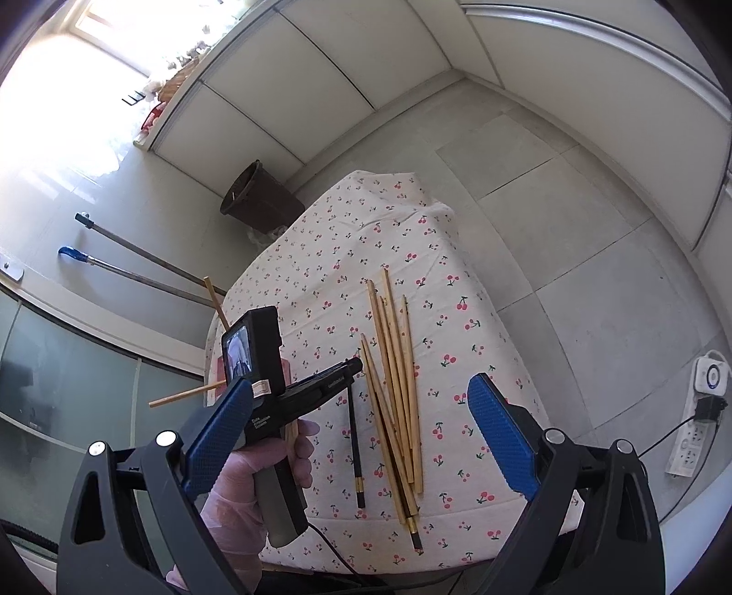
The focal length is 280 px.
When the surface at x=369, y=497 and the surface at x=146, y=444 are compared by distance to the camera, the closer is the surface at x=369, y=497.
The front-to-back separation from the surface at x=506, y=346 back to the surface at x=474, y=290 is 1.7 inches.
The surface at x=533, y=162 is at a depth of 22.9 inches.
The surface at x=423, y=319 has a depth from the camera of 13.0 inches.
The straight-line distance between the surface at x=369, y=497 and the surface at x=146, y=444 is 19.6 inches.
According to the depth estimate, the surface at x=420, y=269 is 14.2 inches from the camera.
